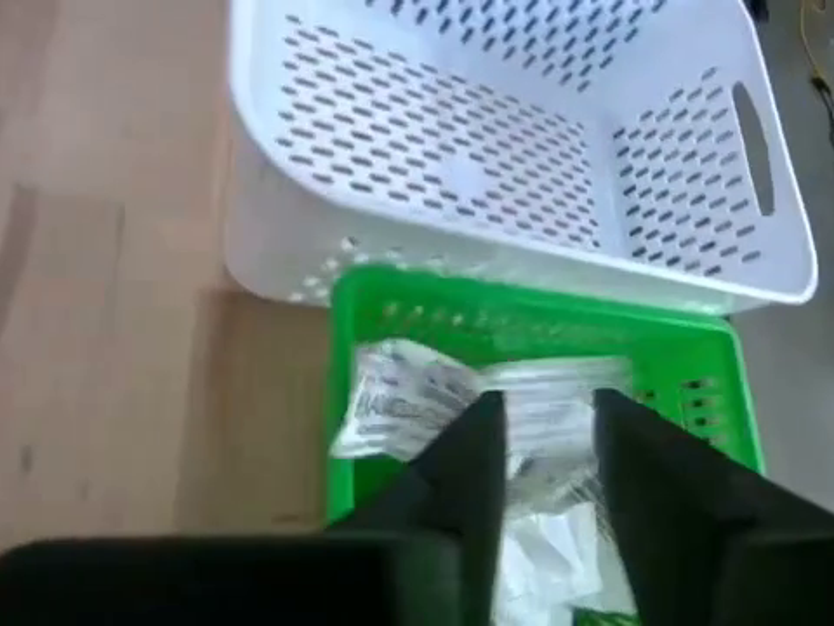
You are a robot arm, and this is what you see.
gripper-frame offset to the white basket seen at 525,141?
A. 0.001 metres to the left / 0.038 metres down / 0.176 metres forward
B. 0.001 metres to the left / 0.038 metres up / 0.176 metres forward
B
